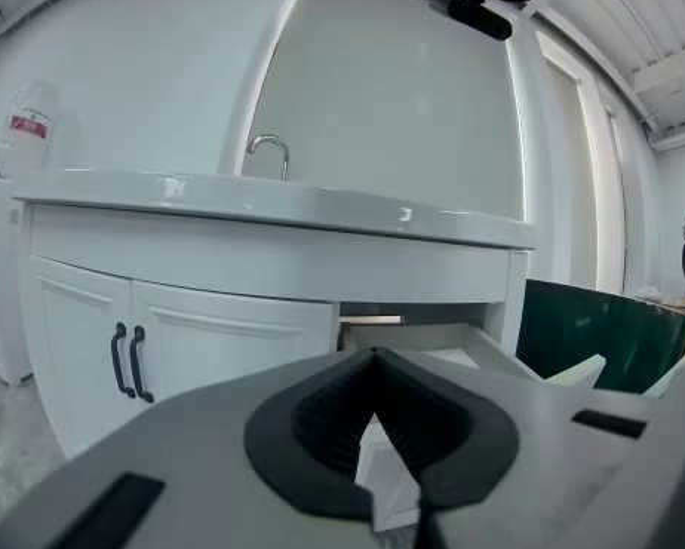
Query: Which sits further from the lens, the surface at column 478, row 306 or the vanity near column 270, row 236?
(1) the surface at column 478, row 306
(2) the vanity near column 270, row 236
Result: (1) the surface at column 478, row 306
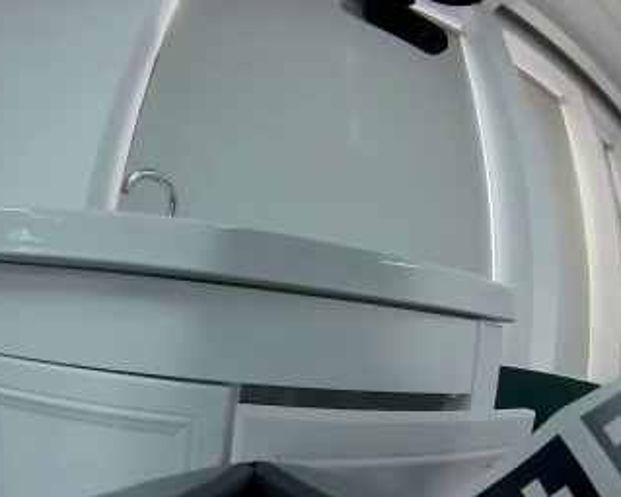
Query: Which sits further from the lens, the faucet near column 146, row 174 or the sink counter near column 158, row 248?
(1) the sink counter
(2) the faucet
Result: (2) the faucet
